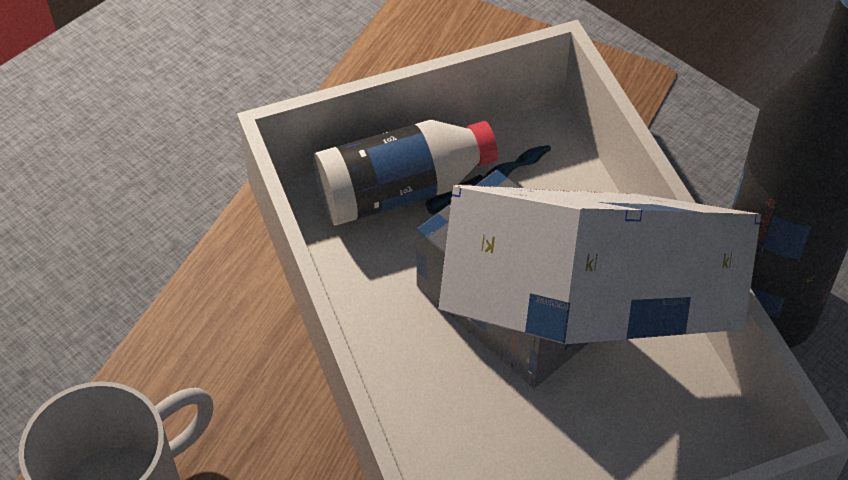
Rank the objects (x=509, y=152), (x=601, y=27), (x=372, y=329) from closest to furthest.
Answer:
1. (x=372, y=329)
2. (x=509, y=152)
3. (x=601, y=27)

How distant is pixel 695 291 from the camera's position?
775mm

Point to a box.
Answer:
(596,263)

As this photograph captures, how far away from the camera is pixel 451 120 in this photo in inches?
40.31

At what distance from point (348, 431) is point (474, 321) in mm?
112

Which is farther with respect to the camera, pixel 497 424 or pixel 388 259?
pixel 388 259

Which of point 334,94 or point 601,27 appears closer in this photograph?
point 334,94

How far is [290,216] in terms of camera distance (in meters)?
0.89

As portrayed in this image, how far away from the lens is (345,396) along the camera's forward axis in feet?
2.74

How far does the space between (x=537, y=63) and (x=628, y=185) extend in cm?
11.6

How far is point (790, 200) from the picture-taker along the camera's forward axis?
79.9 centimetres

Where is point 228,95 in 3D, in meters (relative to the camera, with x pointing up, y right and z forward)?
(0.113, -0.153, 1.065)

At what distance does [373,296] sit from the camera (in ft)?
3.09

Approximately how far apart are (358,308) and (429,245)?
0.256 feet

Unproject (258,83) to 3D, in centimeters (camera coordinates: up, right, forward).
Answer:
(12.3, -13.0, 107.2)

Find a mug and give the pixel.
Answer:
[108,434]

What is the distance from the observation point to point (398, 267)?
957 mm

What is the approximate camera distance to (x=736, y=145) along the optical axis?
1.03m
